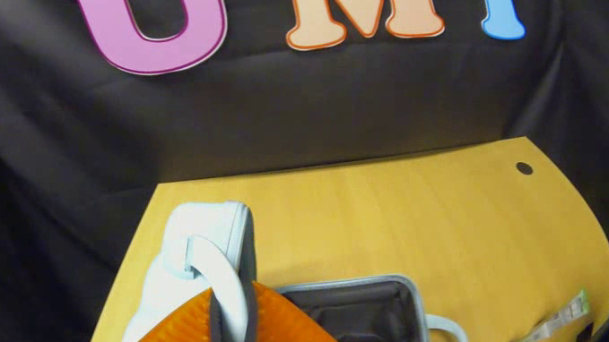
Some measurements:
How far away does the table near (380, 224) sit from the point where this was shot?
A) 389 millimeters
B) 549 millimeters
B) 549 millimeters
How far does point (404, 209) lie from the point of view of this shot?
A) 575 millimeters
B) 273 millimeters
A) 575 millimeters
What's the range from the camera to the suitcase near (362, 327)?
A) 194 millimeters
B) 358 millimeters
B) 358 millimeters
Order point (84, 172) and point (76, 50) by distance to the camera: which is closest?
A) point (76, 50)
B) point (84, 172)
A) point (76, 50)
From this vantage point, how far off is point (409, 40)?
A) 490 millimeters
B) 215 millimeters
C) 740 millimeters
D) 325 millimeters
A) 490 millimeters
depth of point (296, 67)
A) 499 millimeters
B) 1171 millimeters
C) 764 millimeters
A) 499 millimeters
